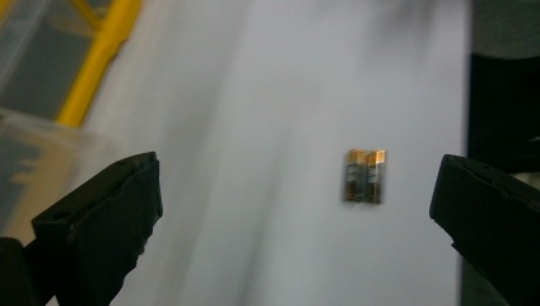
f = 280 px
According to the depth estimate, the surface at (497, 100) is 28.6 cm from the camera.
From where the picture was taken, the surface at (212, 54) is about 30.2 cm away.
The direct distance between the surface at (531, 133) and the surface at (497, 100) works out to 4.5 cm.
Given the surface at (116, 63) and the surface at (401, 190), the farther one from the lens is the surface at (116, 63).
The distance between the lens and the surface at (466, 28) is 30.7 cm.
